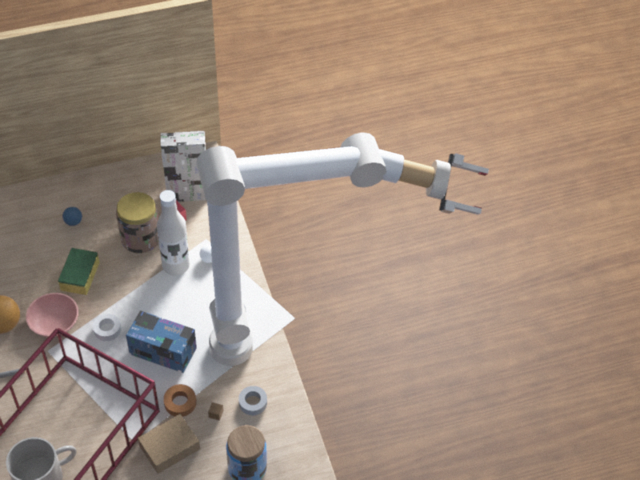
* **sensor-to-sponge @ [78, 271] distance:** 2.45m
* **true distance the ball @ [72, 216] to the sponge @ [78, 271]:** 0.15m
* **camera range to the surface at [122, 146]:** 2.65m
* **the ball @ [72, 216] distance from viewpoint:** 2.54m
